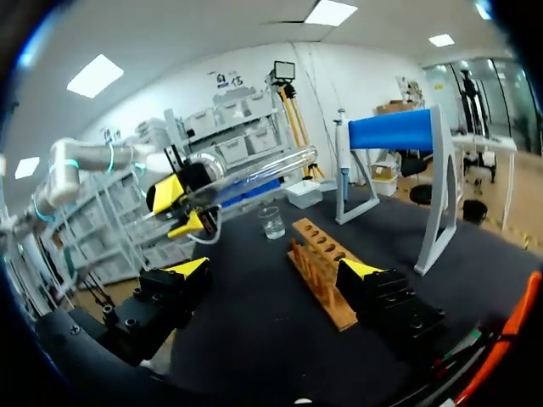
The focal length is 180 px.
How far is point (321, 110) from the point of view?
2482 millimetres

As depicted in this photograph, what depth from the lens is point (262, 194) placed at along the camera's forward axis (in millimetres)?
1934

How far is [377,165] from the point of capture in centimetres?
205.2

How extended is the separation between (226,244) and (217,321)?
0.330 metres

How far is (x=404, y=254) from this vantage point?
0.920 feet

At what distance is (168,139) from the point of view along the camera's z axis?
1.811 meters

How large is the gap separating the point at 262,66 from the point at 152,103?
1702 mm

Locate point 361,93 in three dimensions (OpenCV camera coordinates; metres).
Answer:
(1.569, -1.913, 2.592)

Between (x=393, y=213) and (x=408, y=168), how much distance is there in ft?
3.886

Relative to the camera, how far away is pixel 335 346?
177 mm

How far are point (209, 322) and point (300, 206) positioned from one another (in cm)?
50.6

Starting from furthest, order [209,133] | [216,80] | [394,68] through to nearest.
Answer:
[394,68] > [216,80] > [209,133]

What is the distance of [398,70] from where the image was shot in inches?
105.30

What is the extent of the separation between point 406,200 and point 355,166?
1256 mm

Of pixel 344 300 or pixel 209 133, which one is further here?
pixel 209 133

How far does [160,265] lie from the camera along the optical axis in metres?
1.866

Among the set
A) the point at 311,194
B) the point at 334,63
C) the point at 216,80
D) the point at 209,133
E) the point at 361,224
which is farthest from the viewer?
the point at 334,63

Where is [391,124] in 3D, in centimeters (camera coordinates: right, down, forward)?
(21.5, -13.7, 25.9)

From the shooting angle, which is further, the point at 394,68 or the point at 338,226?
the point at 394,68

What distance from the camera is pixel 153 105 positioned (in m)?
1.860

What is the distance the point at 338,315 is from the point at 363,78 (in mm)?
3735

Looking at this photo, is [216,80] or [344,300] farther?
[216,80]

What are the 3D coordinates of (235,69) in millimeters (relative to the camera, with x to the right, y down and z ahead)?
(-570, -1840, 2040)
